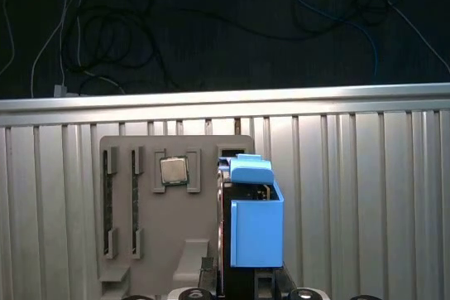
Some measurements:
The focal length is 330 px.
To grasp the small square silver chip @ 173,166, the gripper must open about 0.035 m.
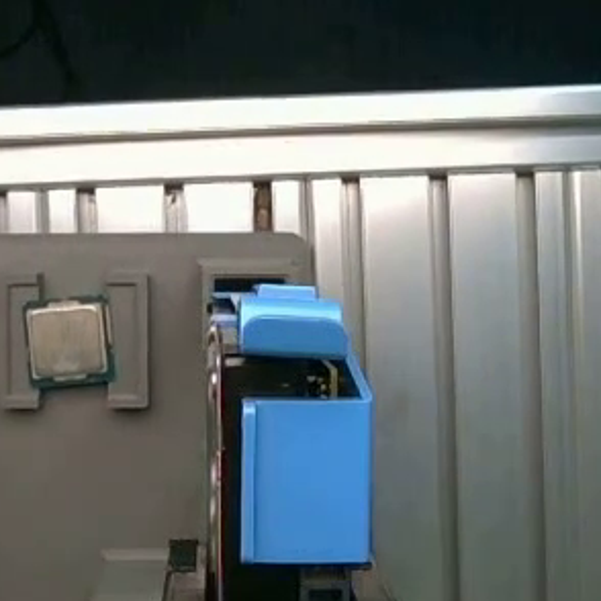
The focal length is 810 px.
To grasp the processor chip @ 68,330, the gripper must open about 0.034 m.
